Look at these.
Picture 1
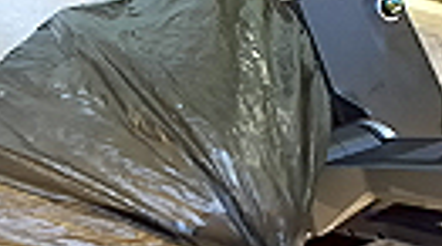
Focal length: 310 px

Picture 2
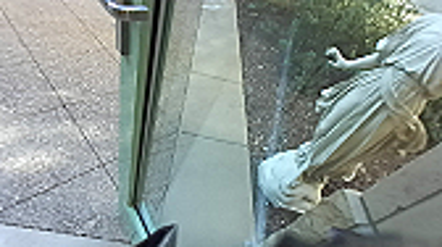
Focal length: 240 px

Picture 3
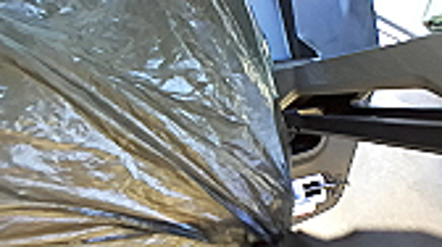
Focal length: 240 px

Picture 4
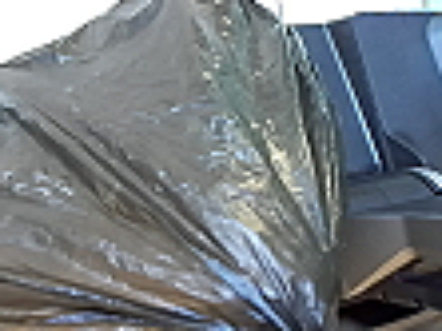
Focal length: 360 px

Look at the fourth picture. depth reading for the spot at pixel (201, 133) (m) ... 0.143
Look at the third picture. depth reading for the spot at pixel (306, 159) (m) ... 0.473
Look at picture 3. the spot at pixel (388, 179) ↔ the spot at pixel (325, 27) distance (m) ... 0.854
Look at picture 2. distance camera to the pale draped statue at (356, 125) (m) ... 0.922
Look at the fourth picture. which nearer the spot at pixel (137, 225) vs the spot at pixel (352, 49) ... spot at pixel (137, 225)
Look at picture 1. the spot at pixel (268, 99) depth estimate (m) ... 0.160
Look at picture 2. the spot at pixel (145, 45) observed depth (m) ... 0.529
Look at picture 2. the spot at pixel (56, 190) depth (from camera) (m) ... 1.180
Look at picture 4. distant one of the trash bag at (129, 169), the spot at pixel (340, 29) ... spot at pixel (340, 29)
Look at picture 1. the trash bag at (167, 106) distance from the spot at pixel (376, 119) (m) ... 0.502
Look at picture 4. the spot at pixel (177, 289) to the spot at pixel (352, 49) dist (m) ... 0.517
